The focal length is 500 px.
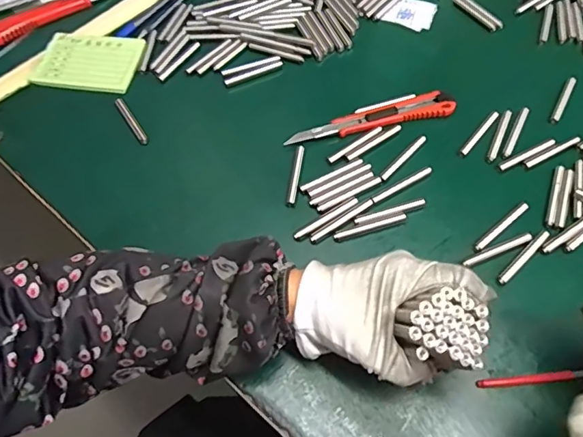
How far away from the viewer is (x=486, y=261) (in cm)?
36.5

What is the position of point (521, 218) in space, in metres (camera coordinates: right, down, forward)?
(0.183, 0.000, 0.379)

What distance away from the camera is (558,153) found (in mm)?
407

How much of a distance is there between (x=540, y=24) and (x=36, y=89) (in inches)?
20.22

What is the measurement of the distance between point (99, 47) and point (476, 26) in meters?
0.391

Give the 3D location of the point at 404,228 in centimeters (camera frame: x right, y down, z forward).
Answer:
(9.1, 0.8, 38.7)

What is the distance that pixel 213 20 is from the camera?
52.3 centimetres

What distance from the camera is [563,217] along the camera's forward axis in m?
0.374

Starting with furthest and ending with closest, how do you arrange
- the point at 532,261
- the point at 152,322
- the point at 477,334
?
the point at 532,261 → the point at 152,322 → the point at 477,334

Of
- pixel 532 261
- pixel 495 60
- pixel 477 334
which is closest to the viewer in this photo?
pixel 477 334

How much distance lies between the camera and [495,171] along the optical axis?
40.7cm

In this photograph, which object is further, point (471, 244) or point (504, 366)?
point (471, 244)

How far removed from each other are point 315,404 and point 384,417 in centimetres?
4.5

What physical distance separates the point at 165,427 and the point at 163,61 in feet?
1.199

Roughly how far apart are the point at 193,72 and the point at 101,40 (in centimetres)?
10.9

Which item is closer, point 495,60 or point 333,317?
point 333,317

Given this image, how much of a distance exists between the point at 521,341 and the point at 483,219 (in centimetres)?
9.7

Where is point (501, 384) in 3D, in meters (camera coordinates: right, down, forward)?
(0.140, 0.110, 0.322)

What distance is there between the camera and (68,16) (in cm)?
55.7

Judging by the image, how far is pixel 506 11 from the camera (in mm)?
507

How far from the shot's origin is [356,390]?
0.332 metres

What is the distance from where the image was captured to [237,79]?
1.605ft
